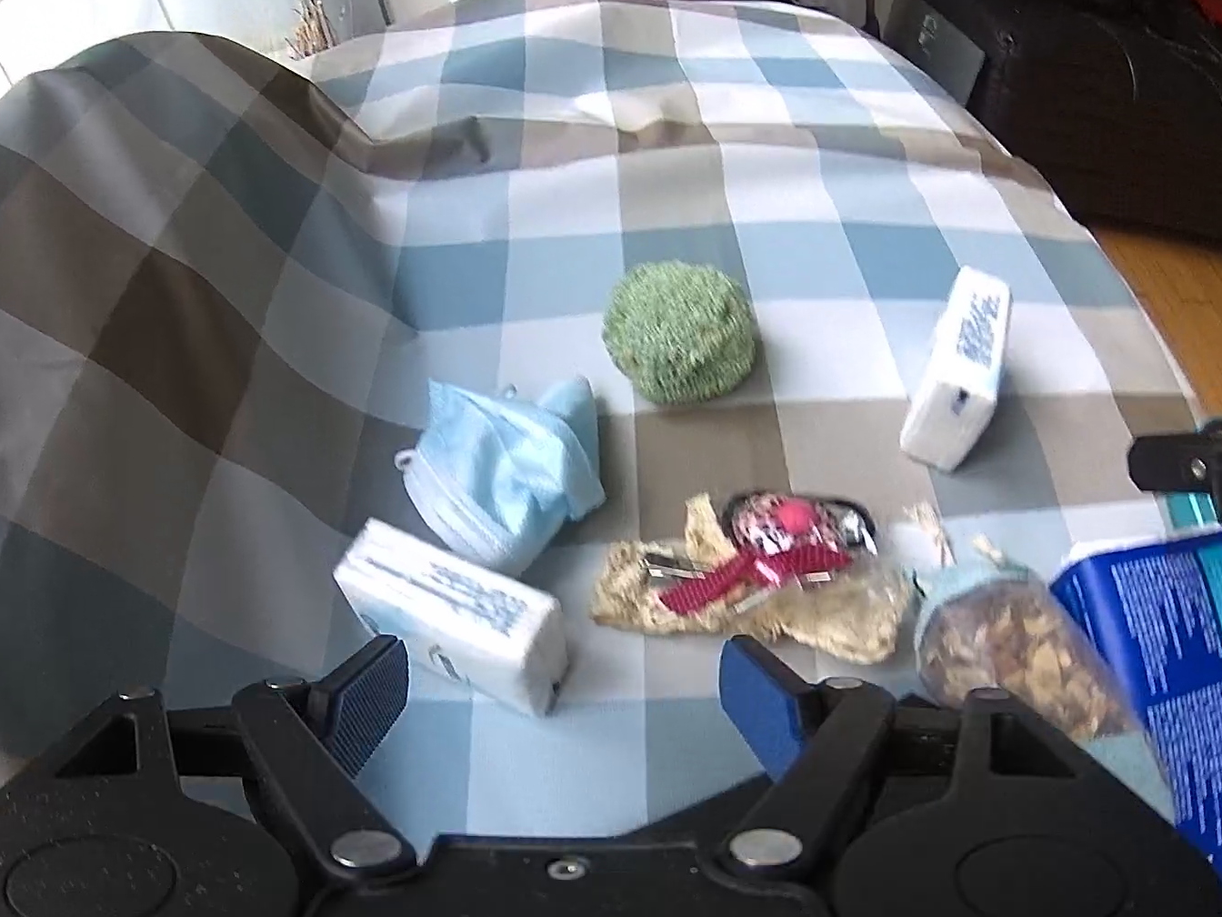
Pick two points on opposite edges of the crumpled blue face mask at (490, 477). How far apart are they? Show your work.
Actual size ~ 7.5 cm
Edges: (403, 479), (599, 476)
Size in pixels = sqrt((599 - 403)**2 + (479 - 476)**2) = 196 px
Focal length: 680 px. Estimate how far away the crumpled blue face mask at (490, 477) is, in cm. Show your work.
Distance from the camera = focal length * actual size / size in pixels = 680 * 7.5 / 196 = 26.0 cm
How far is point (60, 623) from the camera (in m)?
0.147
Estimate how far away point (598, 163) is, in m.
0.371
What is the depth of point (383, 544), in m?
0.221
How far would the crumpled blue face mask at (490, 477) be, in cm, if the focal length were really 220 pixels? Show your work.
Distance from the camera = focal length * actual size / size in pixels = 220 * 7.5 / 196 = 8.4 cm
